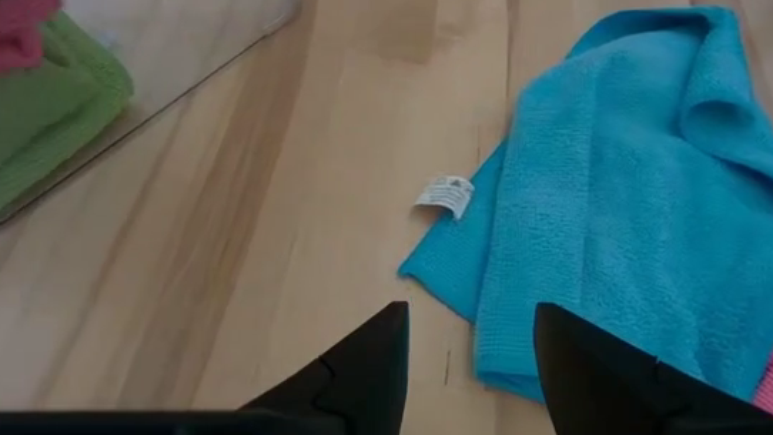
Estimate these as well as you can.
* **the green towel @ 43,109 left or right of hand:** Left
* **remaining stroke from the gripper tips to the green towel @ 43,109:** 0.084m
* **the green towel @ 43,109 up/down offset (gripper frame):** 0.045m up
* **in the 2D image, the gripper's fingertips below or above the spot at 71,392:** Above
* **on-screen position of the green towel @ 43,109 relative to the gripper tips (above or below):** Above
